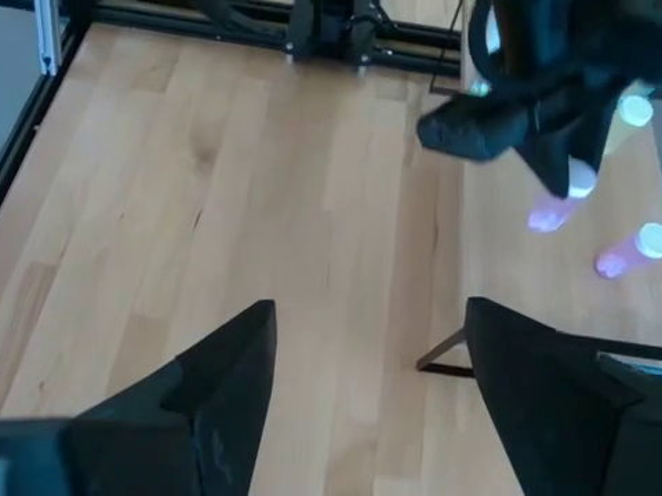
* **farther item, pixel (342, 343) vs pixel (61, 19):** Pixel (61, 19).
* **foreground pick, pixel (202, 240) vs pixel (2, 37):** Pixel (202, 240).
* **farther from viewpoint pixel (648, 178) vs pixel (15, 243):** Pixel (15, 243).
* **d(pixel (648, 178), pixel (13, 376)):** 0.67m.
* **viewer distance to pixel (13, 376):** 0.46m.
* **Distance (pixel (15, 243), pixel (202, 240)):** 0.21m.
